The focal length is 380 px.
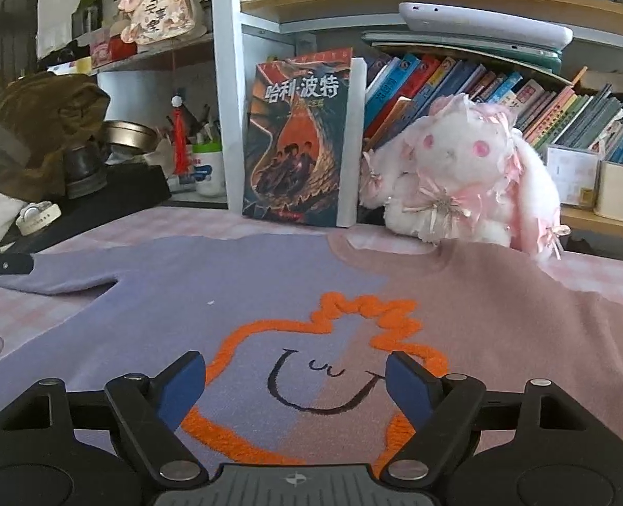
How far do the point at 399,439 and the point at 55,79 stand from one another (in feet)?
2.514

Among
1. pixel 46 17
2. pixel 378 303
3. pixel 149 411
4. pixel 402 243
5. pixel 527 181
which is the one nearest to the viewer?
pixel 149 411

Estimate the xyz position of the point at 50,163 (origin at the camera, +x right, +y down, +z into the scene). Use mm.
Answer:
(-439, -157, 536)

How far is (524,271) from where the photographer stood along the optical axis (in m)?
0.301

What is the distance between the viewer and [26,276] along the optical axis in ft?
1.226

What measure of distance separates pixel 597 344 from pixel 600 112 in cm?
37.9

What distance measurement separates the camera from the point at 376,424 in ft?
0.595

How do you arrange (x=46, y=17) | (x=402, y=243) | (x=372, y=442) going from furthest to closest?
(x=46, y=17)
(x=402, y=243)
(x=372, y=442)

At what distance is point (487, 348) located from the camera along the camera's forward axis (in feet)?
0.773

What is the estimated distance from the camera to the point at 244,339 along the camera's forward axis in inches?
10.12

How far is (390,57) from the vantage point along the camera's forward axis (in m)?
0.520

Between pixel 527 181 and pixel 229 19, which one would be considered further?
pixel 229 19

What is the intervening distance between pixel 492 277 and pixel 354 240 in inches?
7.50

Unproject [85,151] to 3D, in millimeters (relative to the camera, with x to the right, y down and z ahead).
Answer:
(-384, -179, 568)

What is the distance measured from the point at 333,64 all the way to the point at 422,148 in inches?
6.38

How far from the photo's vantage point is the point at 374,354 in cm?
24.0

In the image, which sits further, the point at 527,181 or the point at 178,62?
the point at 178,62

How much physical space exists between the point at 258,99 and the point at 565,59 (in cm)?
48.6

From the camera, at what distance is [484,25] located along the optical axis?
0.366 m

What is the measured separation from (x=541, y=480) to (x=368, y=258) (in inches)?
13.32

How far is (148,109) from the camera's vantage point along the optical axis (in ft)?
2.914

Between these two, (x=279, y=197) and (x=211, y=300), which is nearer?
(x=211, y=300)

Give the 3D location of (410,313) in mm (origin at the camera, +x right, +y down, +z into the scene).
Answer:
(75, 45, 284)
